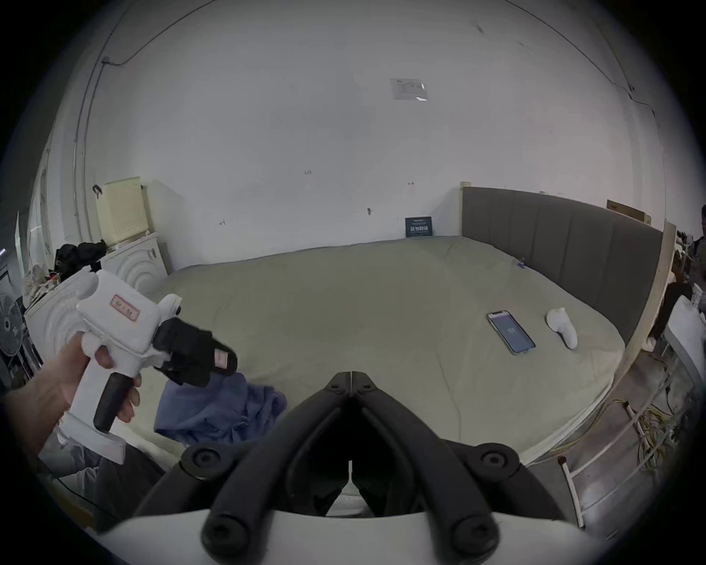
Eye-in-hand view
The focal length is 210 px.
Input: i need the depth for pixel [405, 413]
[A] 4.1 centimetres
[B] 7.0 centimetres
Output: [B]
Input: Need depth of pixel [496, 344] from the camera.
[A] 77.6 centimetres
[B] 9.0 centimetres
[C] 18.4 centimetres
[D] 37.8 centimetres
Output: [D]
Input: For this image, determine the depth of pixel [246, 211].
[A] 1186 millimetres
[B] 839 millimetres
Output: [A]
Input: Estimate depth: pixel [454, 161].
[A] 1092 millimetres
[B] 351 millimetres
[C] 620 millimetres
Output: [A]
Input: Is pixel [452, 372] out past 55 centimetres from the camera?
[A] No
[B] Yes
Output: [A]
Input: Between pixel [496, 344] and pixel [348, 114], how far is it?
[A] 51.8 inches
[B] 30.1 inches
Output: [A]
